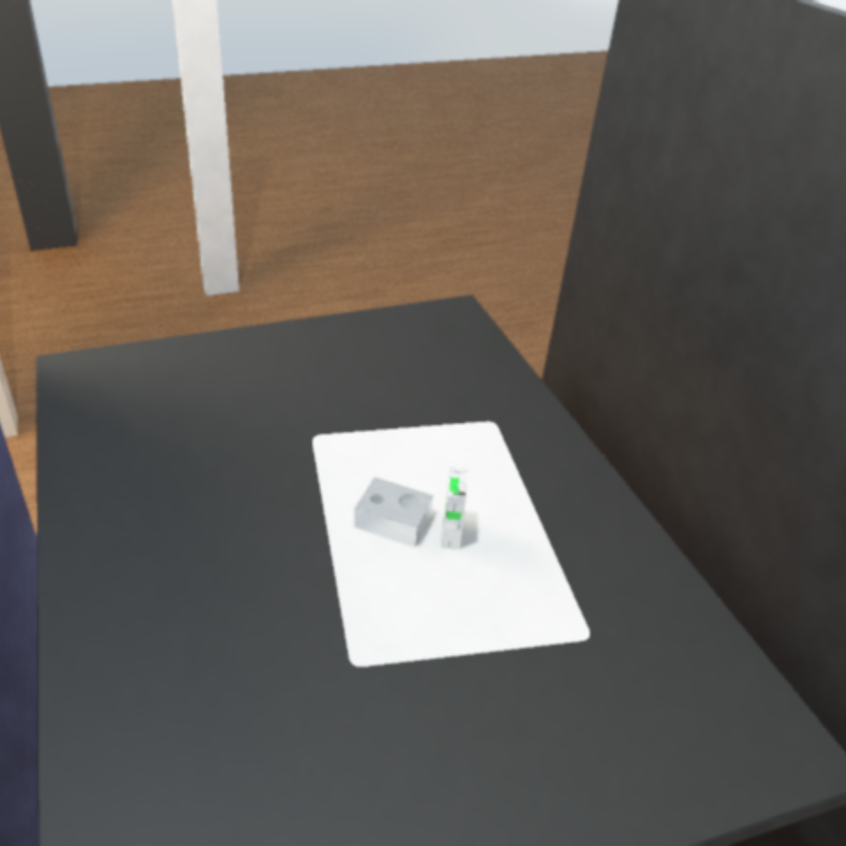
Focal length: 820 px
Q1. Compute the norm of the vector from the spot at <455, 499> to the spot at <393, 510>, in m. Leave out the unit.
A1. 0.09

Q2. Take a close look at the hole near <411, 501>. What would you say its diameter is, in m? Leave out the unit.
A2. 0.03

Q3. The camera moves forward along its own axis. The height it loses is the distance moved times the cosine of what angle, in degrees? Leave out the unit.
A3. 51

